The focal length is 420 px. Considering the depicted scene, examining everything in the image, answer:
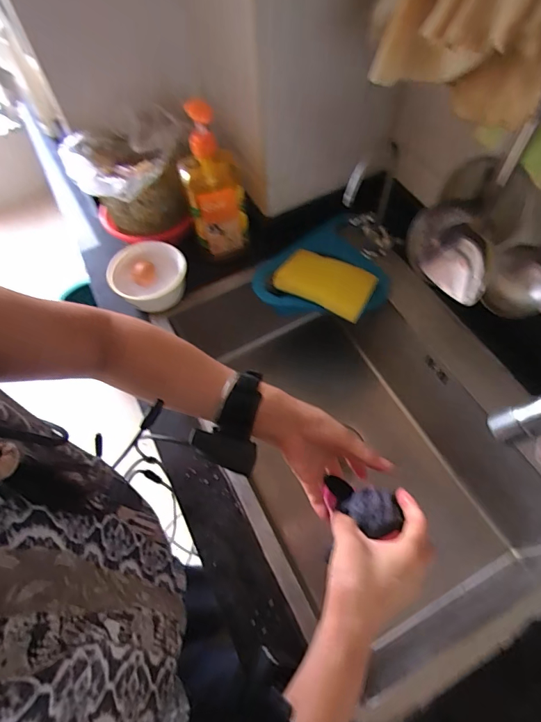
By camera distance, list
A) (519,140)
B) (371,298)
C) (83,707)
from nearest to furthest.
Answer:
(83,707) < (519,140) < (371,298)

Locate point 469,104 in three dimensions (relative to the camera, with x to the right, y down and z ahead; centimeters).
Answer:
(22.0, -28.3, 46.4)

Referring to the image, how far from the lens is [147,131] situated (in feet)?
2.526

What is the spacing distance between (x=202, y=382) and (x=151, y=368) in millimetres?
53

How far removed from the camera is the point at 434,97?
542mm

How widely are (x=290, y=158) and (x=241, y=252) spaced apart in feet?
0.686

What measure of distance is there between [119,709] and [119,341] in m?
0.281

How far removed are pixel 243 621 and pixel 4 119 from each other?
273.4 centimetres

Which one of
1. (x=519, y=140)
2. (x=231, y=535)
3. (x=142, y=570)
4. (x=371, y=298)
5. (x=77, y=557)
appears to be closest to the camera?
(x=77, y=557)

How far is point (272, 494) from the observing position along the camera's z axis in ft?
2.735

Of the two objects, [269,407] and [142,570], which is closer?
[142,570]

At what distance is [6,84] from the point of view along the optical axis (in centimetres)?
213.7

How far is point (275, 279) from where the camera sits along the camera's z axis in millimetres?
726

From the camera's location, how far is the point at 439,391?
0.742 m

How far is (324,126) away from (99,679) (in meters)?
0.803

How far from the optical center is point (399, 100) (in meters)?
0.584

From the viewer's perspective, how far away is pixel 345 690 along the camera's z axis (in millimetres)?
280

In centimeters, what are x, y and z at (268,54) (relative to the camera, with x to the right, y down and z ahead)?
(-0.4, -50.1, 68.7)

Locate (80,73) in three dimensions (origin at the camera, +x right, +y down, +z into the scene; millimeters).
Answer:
(-314, -475, 694)

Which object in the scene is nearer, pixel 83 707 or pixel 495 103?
pixel 83 707

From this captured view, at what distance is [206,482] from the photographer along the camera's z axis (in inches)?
22.97

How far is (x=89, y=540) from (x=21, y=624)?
0.079 metres

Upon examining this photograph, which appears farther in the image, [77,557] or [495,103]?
[495,103]
